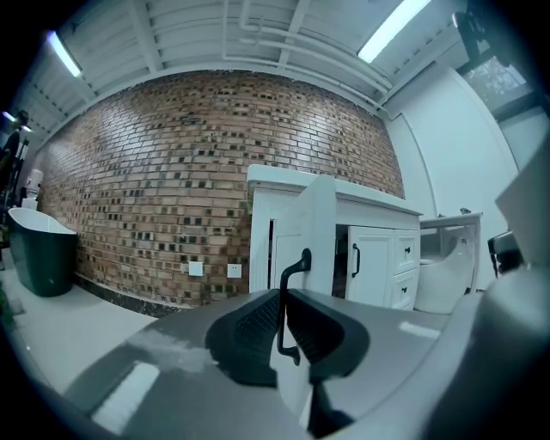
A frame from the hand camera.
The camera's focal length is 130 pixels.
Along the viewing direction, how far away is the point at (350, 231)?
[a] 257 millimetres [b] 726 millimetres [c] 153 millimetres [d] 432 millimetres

d

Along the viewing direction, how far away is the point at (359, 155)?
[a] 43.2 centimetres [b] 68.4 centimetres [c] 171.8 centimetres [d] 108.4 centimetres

d

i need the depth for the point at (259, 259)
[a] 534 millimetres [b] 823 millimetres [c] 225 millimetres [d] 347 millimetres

d

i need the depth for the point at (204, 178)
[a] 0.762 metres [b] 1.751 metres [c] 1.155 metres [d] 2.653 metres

a

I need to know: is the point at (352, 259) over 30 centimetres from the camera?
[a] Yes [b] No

a

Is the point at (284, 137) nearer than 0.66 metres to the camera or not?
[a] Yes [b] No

b

